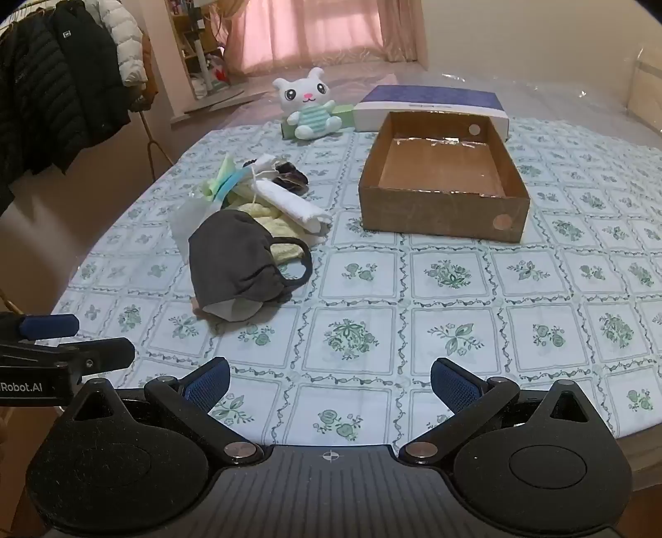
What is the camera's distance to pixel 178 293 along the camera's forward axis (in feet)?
1.246

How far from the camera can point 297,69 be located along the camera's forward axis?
6.021 feet

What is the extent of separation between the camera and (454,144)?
553 millimetres

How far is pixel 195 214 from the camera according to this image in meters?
0.470

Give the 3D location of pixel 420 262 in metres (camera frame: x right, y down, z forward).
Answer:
(0.106, -0.027, 0.349)

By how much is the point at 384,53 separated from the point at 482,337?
2138 mm

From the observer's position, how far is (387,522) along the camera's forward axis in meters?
0.038

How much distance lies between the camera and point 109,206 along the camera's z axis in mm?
1305

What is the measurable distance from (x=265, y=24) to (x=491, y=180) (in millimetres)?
2180

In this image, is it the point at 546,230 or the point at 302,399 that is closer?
the point at 302,399

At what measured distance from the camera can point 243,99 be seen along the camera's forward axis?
1412mm

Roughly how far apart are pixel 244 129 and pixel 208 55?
5.194ft

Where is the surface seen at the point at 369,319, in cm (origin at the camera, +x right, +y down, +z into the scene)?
(4.1, 3.3, 30.8)

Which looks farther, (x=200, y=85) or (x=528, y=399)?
(x=200, y=85)

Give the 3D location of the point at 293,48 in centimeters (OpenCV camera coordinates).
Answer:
(-25.0, -169.7, 172.5)

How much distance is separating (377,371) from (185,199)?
0.517 metres

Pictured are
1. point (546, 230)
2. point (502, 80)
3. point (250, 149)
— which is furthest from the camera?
point (502, 80)

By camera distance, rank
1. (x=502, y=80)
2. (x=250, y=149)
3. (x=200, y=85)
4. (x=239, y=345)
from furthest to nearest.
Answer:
(x=200, y=85) → (x=502, y=80) → (x=250, y=149) → (x=239, y=345)

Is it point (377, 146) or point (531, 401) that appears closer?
point (531, 401)

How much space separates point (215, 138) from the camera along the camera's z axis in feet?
2.658

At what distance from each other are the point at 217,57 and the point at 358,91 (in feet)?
5.174

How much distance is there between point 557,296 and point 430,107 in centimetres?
50.7

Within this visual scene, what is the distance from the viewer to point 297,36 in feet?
5.386
